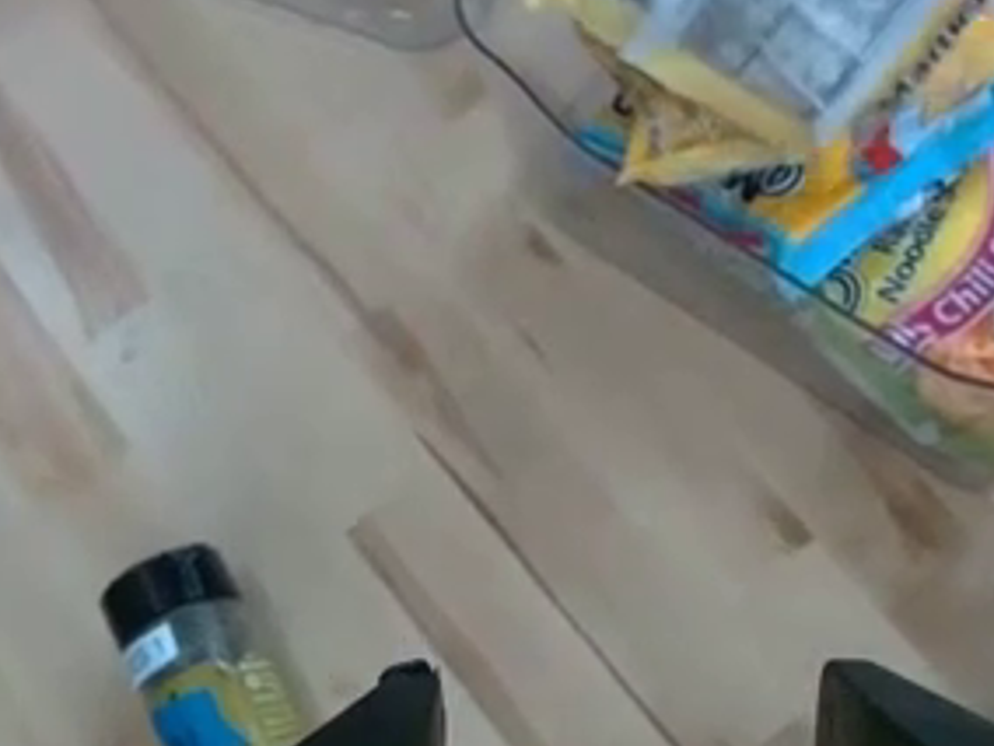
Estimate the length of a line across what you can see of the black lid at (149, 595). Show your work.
True size ≈ 4.2 cm
Edge pixels: (103, 615), (222, 565)
Apparent size = √((222 − 103)² + (615 − 565)²) = 129 px
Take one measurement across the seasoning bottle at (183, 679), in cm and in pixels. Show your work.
True size ≈ 3.9 cm
Edge pixels: (144, 699), (254, 645)
Apparent size = √((254 − 144)² + (699 − 645)²) = 123 px
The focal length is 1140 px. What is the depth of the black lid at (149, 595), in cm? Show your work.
Distance from the camera = focal length × true size ÷ apparent size = 1140 × 4.2 ÷ 129 = 37.1 cm
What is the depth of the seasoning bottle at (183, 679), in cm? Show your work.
Distance from the camera = focal length × true size ÷ apparent size = 1140 × 3.9 ÷ 123 = 36.1 cm
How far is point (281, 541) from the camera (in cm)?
42.3
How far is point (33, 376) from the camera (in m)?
0.45
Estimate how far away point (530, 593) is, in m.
0.41
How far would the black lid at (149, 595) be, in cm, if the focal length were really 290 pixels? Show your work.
Distance from the camera = focal length × true size ÷ apparent size = 290 × 4.2 ÷ 129 = 9.4 cm
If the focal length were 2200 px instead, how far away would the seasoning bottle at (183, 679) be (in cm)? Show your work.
Distance from the camera = focal length × true size ÷ apparent size = 2200 × 3.9 ÷ 123 = 69.8 cm
